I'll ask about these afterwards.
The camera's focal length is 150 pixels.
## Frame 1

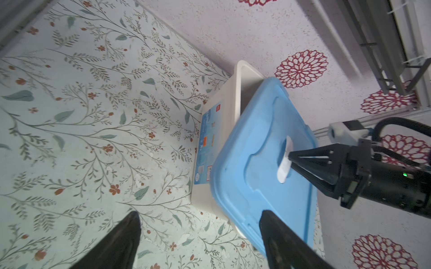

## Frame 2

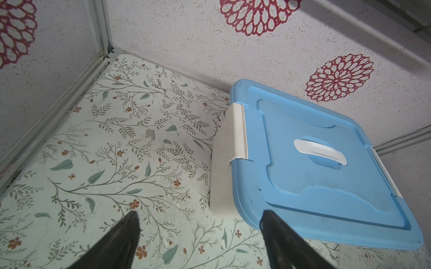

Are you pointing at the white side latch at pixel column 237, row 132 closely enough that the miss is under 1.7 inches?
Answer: No
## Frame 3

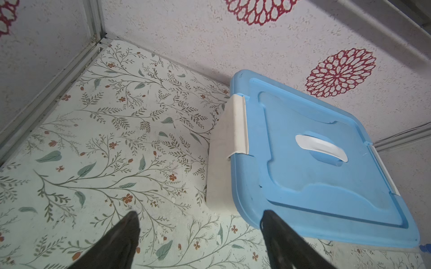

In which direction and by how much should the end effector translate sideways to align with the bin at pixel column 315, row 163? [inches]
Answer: 6.8 to the right
